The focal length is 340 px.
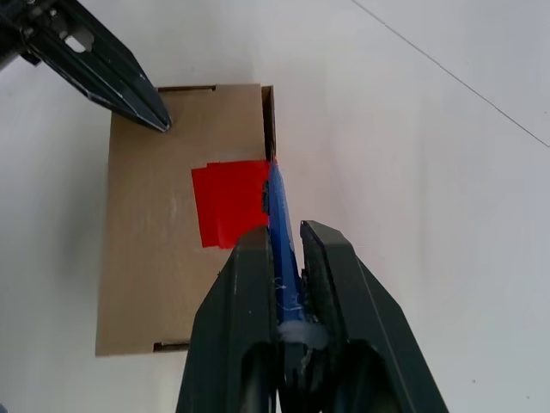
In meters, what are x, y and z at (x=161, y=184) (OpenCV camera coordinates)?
(-0.057, -0.010, 0.177)

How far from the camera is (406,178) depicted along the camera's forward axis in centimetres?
25.3

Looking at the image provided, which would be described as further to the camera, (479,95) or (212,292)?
(479,95)

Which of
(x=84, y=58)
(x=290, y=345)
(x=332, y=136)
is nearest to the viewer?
(x=290, y=345)

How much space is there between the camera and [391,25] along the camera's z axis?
0.975 feet

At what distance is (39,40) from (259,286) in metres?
0.158

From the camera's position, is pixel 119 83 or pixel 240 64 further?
pixel 240 64

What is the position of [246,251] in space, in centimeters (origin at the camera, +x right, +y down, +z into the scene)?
(-0.6, 1.0, 7.4)

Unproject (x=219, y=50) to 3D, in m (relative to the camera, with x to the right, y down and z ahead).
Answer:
(-0.043, -0.128, 0.281)

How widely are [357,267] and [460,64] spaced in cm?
29.2

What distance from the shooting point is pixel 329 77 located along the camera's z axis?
0.278 m

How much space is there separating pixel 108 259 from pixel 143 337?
0.136ft

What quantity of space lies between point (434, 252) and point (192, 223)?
0.168 metres

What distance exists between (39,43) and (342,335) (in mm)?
175

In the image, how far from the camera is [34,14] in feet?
0.486

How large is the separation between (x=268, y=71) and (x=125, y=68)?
5.39 inches

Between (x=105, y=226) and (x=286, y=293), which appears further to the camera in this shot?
(x=105, y=226)

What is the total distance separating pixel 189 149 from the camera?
18.2 centimetres

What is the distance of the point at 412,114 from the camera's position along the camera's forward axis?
0.888ft

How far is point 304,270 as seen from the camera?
0.082 meters

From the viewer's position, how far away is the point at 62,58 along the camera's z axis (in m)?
0.153

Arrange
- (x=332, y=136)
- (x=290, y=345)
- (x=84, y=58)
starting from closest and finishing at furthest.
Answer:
1. (x=290, y=345)
2. (x=84, y=58)
3. (x=332, y=136)

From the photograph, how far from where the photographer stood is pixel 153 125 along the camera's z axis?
17.5 centimetres
